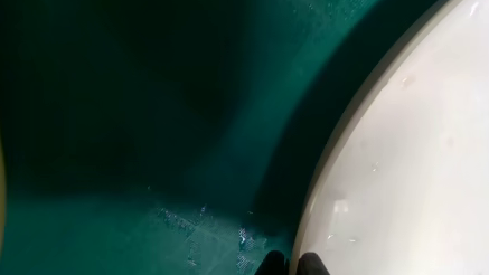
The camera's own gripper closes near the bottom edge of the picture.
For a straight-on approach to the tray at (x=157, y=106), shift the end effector 31 millimetres left and 42 millimetres up.
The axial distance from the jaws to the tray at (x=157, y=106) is 9 millimetres.
